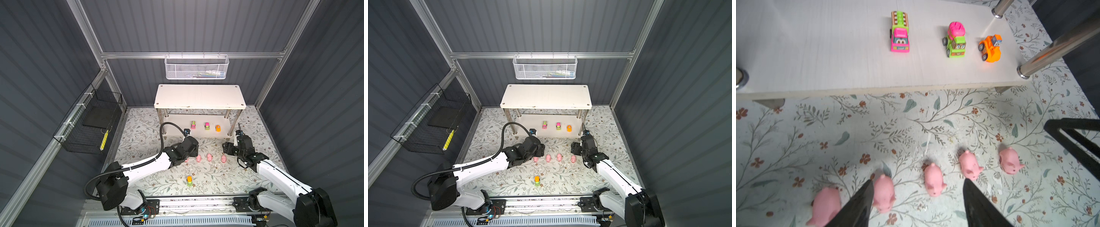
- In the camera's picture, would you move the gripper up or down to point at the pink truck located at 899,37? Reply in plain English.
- Up, in the camera frame.
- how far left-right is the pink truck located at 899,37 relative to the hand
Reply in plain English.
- For the pink truck located at 899,37: 0.025 m left.
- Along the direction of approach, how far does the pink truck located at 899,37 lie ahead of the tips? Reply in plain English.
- Roughly 0.157 m ahead of the tips.
